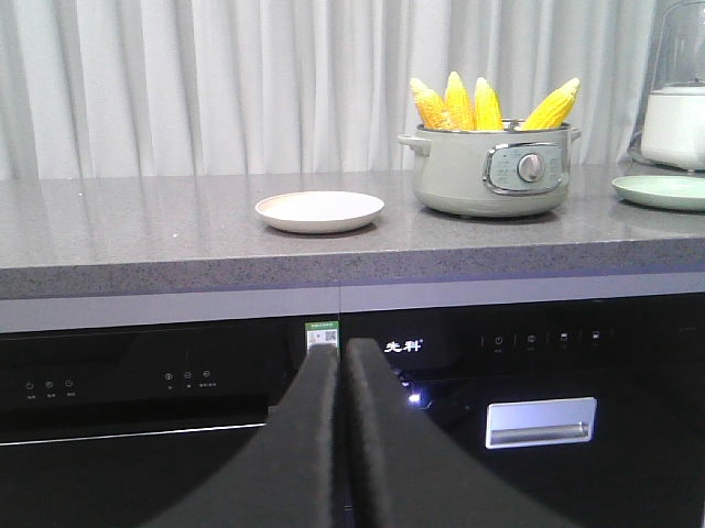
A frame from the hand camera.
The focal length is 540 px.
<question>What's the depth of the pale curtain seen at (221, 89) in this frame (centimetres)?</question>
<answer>The pale curtain seen at (221, 89) is at a depth of 121.0 cm.</answer>
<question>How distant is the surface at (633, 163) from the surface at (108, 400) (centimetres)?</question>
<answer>Between the surface at (108, 400) and the surface at (633, 163), the distance is 122.8 cm.</answer>
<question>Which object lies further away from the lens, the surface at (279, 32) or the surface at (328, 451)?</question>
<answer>Ranking the surface at (279, 32) and the surface at (328, 451) by depth, the farther comes out as the surface at (279, 32).</answer>
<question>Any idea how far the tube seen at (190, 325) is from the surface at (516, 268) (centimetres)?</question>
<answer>The camera can't see the tube from here.</answer>
